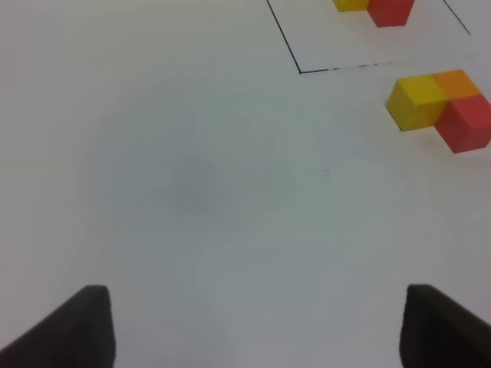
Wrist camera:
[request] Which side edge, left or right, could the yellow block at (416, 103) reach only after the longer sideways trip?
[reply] left
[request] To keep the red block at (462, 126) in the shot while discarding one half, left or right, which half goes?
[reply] left
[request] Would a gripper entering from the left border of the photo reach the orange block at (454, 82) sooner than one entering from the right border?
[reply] no
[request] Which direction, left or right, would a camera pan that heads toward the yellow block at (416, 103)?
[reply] right
